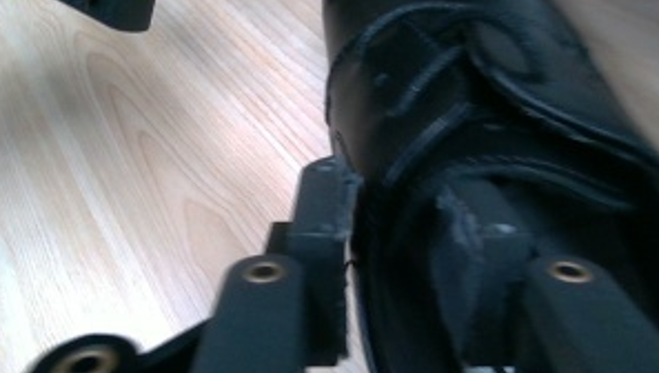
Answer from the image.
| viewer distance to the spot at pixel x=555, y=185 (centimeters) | 10 |
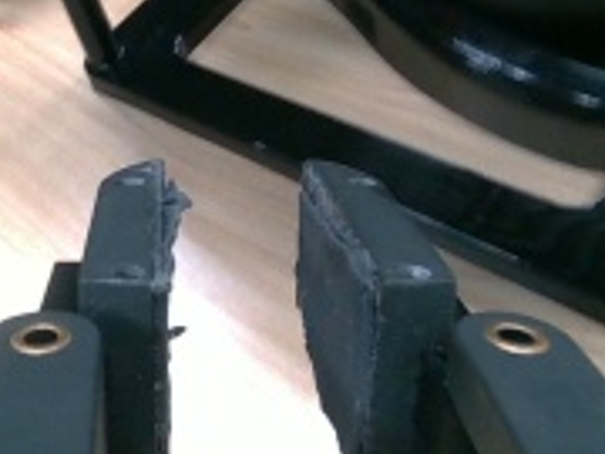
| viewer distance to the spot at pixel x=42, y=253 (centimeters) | 30 |
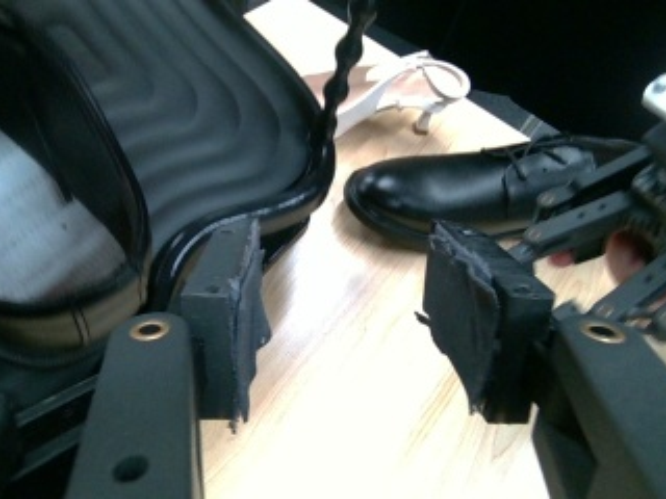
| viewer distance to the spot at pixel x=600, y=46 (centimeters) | 116 |
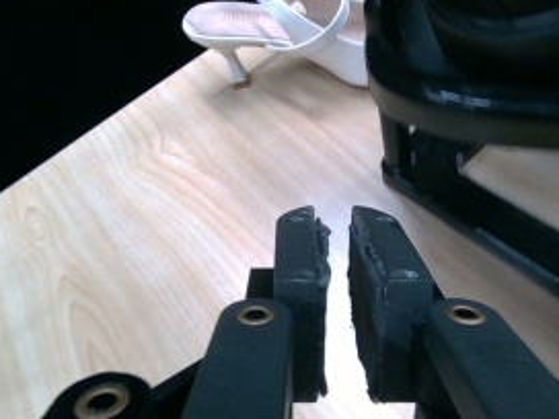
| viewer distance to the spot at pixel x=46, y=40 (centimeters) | 47 |
